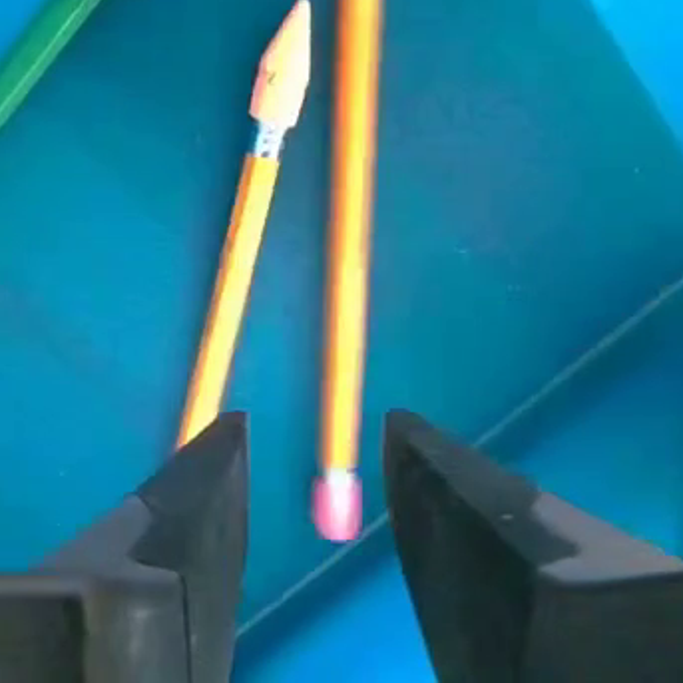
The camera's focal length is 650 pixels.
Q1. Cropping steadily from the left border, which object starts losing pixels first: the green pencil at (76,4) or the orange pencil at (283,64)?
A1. the green pencil

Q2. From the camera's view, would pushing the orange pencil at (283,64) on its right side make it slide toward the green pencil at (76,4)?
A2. yes

